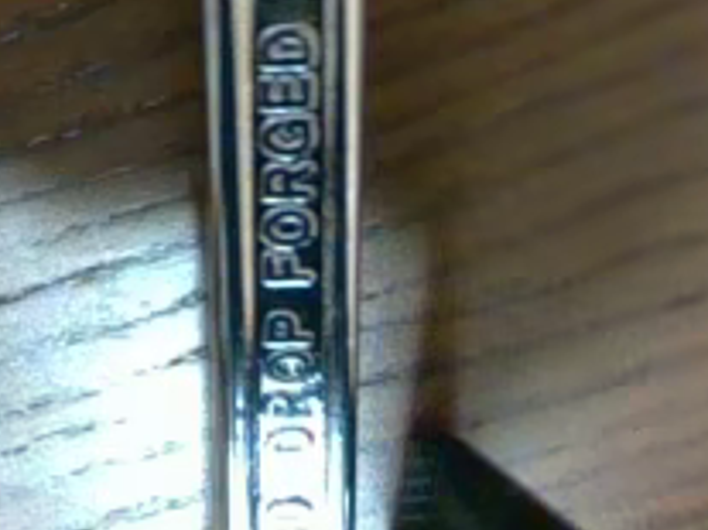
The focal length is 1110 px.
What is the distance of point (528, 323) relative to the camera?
0.311 ft

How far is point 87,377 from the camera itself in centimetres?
9.0

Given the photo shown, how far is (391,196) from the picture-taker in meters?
0.086

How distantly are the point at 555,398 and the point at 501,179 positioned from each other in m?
0.022

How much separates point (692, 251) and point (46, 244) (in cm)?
5.0

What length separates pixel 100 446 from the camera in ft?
0.310

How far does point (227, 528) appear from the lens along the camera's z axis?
0.090m

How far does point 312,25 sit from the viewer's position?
7.1 centimetres

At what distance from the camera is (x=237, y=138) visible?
0.074 m

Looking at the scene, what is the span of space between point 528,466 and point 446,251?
0.024 meters

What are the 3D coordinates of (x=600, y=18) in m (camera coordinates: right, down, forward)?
(0.017, -0.017, 0.082)

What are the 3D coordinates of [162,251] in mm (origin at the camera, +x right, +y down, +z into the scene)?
(-15, -1, 85)

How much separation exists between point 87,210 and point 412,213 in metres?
0.025

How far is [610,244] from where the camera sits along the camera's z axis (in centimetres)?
9.2

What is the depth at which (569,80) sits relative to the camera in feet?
0.275

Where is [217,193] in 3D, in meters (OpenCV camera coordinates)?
(-0.010, -0.005, 0.077)
